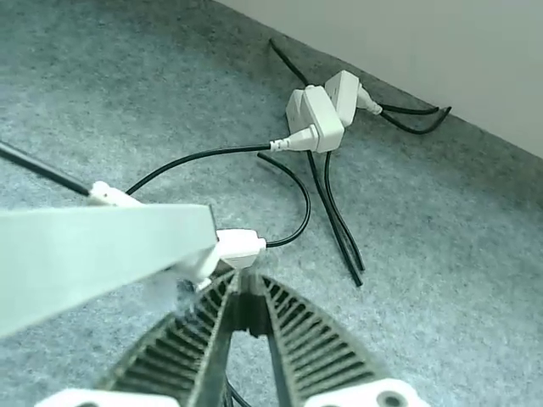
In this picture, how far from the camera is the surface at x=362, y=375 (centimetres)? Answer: It's roughly 8 centimetres from the lens.
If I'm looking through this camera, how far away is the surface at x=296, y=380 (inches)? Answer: That's 3 inches.
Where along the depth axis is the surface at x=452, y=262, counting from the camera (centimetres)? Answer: 33 centimetres, roughly.
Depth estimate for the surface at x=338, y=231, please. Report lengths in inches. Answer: Estimated at 12 inches.
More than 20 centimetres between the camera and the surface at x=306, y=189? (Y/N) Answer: Y
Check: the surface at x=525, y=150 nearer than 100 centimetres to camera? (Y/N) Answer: Y
